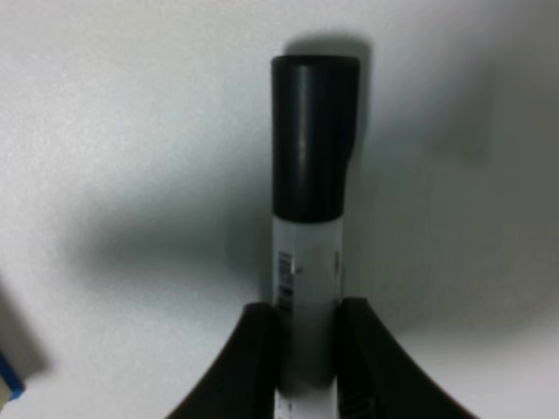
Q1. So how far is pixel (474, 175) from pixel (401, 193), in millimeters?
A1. 16 millimeters

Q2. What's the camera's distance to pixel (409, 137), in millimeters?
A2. 109 millimeters

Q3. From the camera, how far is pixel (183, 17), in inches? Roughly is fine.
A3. 4 inches

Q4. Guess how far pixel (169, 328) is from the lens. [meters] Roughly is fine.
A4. 0.12 meters

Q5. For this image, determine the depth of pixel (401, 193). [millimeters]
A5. 113 millimeters

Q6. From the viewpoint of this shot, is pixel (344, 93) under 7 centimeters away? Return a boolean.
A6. false

